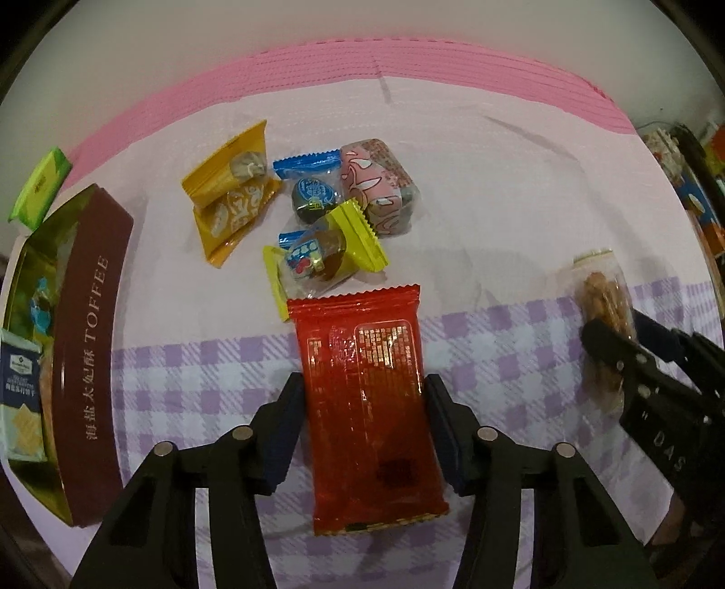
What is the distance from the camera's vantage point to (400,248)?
0.15 metres

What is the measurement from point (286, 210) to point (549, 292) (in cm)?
16.6

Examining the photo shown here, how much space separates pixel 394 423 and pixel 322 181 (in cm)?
12.8

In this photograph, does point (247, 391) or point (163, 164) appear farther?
point (163, 164)

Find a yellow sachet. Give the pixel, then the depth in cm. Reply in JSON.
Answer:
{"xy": [229, 195], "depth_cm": 13.0}

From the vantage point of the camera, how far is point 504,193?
0.531ft

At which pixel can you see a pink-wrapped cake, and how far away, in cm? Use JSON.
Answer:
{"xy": [376, 186], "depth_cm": 12.6}

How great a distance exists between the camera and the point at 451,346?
0.13 metres

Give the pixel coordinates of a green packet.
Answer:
(41, 190)

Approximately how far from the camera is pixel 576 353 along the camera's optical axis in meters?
0.13

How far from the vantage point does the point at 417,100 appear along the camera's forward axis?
0.646 ft

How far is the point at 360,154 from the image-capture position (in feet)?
0.43

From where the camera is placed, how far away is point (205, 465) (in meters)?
0.06

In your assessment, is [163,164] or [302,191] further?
[163,164]

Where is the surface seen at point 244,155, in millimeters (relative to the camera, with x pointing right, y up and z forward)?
(-67, 85, 129)

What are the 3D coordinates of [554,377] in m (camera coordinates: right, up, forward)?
(0.105, -0.039, 0.124)

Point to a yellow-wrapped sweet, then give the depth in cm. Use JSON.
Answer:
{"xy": [322, 258], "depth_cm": 12.1}

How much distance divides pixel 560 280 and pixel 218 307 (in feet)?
0.67

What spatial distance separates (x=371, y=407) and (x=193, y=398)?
0.310 feet

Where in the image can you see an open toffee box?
[91,345]

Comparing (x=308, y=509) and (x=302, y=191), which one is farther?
(x=302, y=191)

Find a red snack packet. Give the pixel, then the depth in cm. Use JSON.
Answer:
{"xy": [367, 403], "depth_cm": 11.0}

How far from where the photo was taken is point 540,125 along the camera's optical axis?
0.646ft
